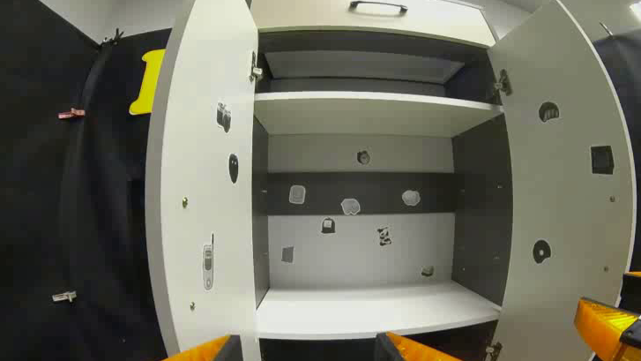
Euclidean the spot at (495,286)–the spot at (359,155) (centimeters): 47.1
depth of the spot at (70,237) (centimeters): 64.6
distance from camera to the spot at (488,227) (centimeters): 52.0
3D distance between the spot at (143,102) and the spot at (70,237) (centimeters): 59.5
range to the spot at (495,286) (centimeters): 44.9
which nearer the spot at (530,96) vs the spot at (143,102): spot at (530,96)
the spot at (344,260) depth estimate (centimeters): 66.8
